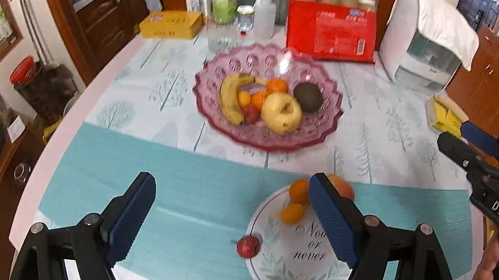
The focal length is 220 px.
**If a gripper is opened to exactly fit the small red fruit located at x=248, y=246 and then used on the yellow apple, would the opening be too wide or too narrow?**
too narrow

**A case fits the yellow apple snugly. Would there be room to spare if the small red fruit located at x=248, y=246 were put in it instead?**
yes

**Which of the banana or the small red fruit located at x=248, y=246 would a ball rolled straight from the camera at constant speed take longer to hit, if aimed at each in turn?**
the banana

**If columns are counted from the image's right edge, is the dark avocado's column number minus the banana's negative or positive?**
negative

**If this photo were mirrored horizontally, would the banana appear to the left or right of the dark avocado?**
right

